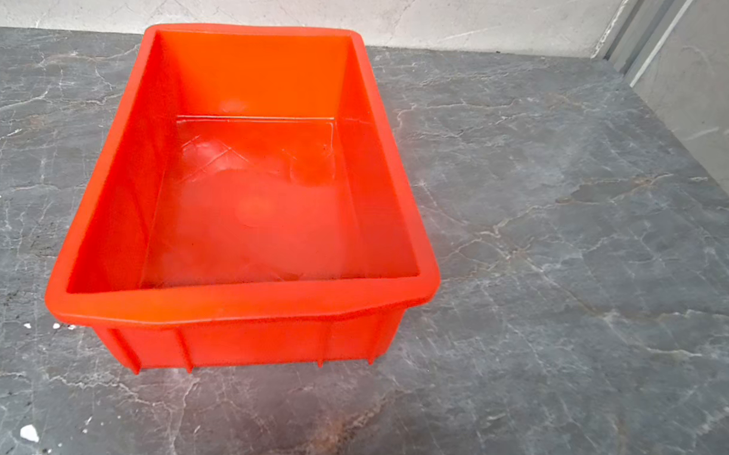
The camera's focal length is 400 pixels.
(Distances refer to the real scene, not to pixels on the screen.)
[INFO] d(the spot at x=719, y=410, the spot at x=399, y=25): 0.362 m
[INFO] the spot at x=719, y=410 depth: 0.203 m
[INFO] farther one between the spot at x=615, y=223 and the spot at x=3, y=27: the spot at x=3, y=27
[INFO] measured distance the spot at x=3, y=27 to the spot at x=615, y=223: 0.510 m
